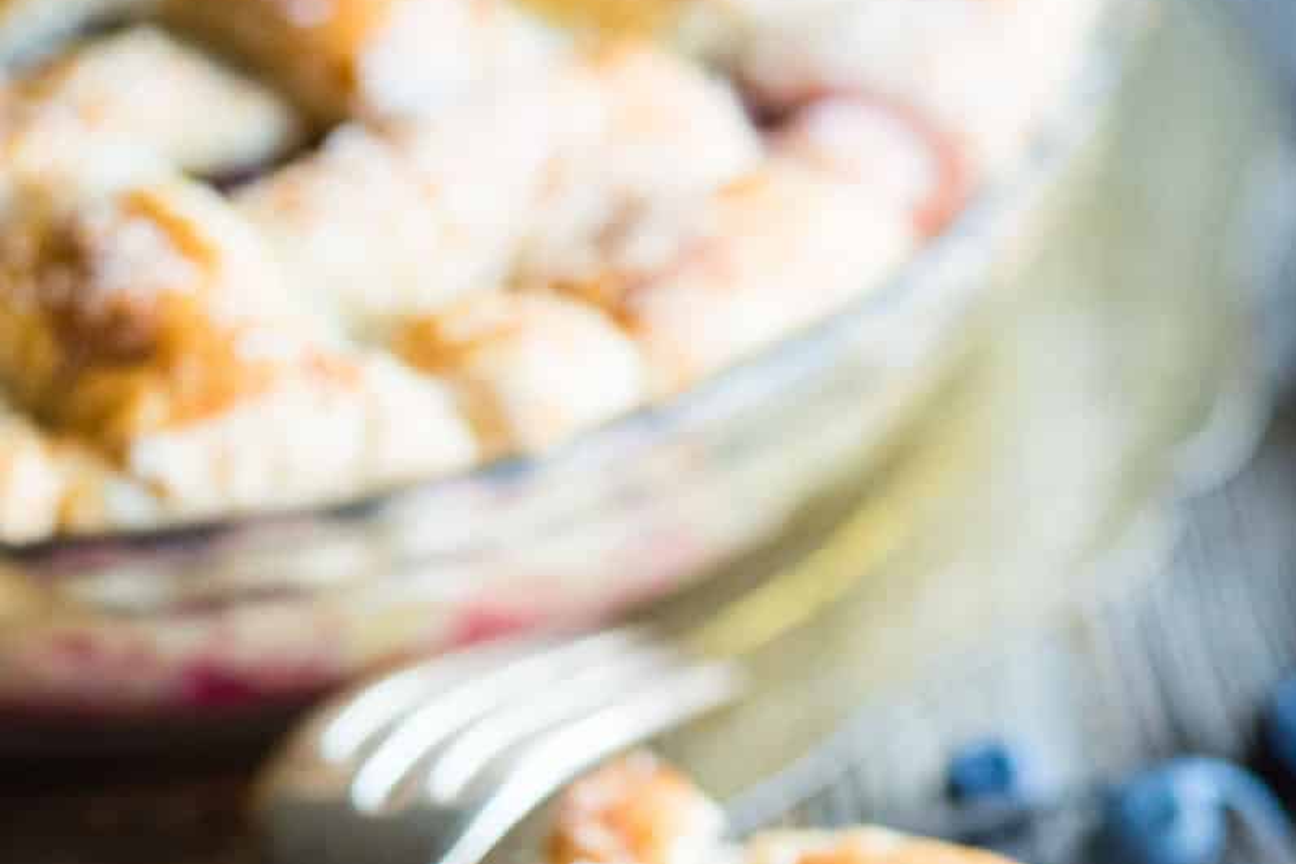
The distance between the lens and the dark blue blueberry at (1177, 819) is 14.3 inches.
